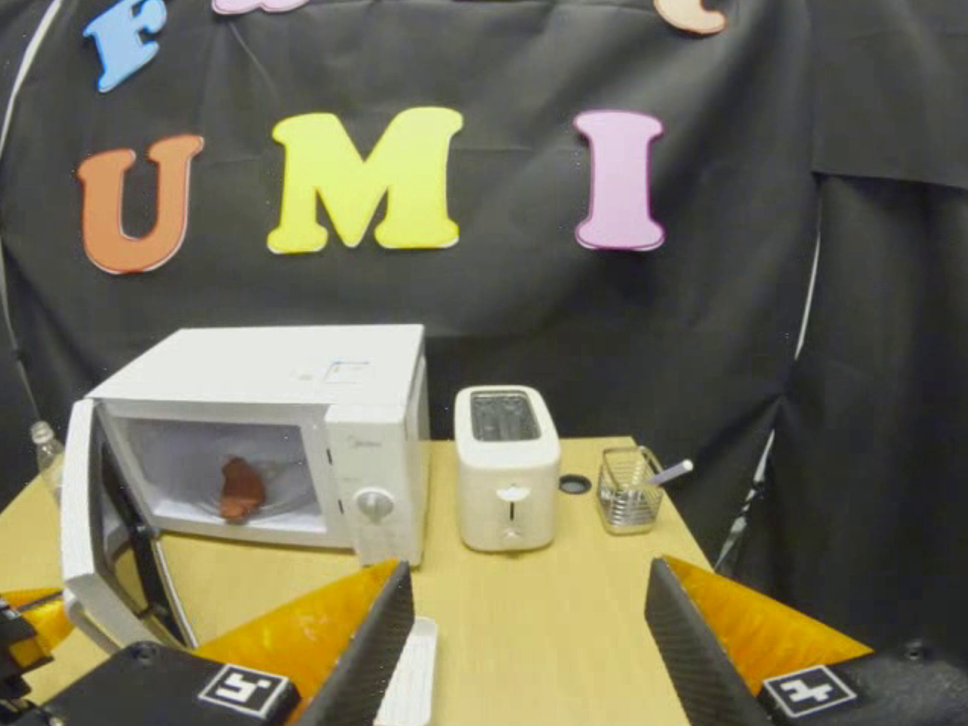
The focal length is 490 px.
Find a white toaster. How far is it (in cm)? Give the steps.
Location: (504, 431)
Opposite edges: (458, 469), (559, 466)
Size in the image = sqrt((559 - 458)^2 + (469 - 466)^2) = 101 px
Physical size: about 12.1 cm
Depth = focal length * physical size / size in the image = 490 * 12.1 / 101 = 58.7 cm
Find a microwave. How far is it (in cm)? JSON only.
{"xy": [247, 439], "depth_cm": 66.7}
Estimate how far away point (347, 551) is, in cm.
57.2
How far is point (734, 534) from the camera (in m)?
1.240
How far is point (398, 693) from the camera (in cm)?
37.2
